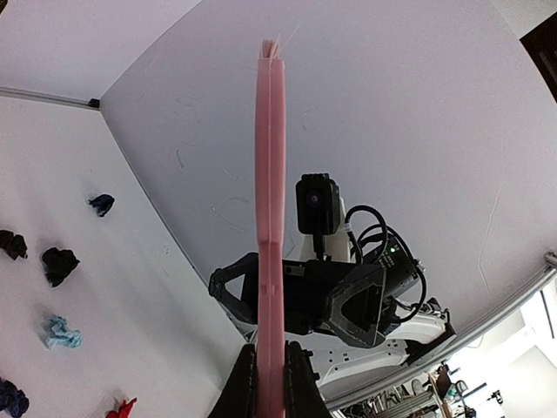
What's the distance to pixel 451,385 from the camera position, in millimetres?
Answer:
2061 mm.
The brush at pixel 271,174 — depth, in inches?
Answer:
4.1 in.
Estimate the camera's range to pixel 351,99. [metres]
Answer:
0.574 m.
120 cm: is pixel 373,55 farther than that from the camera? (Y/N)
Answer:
N.
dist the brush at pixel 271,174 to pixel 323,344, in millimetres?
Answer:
559 mm.
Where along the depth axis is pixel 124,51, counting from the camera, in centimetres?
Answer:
60.8 cm.
